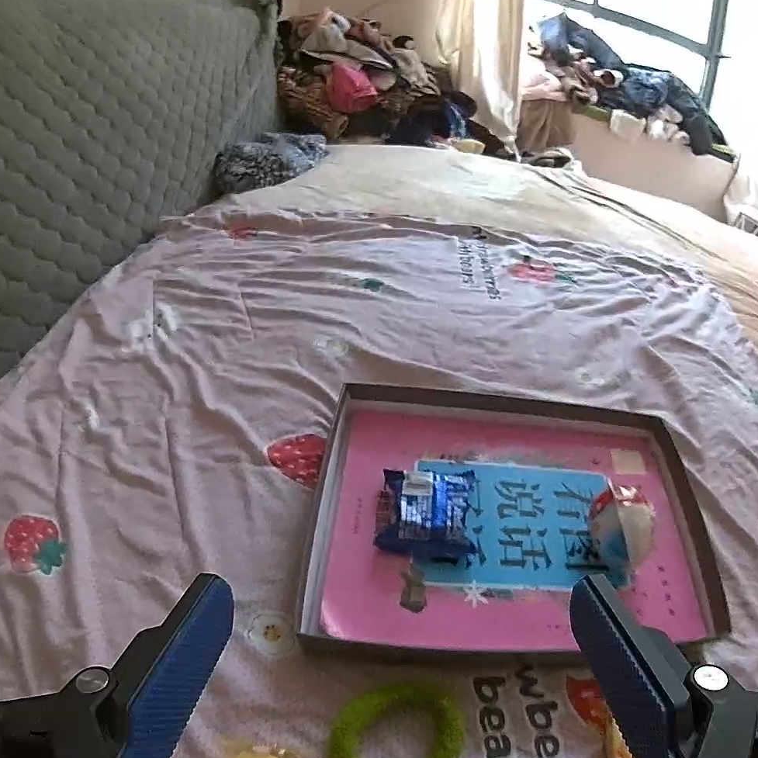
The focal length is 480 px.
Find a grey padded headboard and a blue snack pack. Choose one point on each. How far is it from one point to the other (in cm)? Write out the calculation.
Grey padded headboard: pixel (45, 157), depth ≈ 45.7 cm
Blue snack pack: pixel (420, 520), depth ≈ 33.0 cm
Gap across the image ≈ 72.9 cm
Depth gap = 45.7 - 33.0 = 12.7 cm
Total distance = √(gap across the image² + depth gap²) = √(72.9² + 12.7²) = 74.0 cm
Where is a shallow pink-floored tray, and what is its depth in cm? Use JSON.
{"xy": [364, 580], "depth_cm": 32.1}
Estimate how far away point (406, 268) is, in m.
0.624
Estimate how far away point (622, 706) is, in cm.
8.0
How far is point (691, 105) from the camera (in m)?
1.830
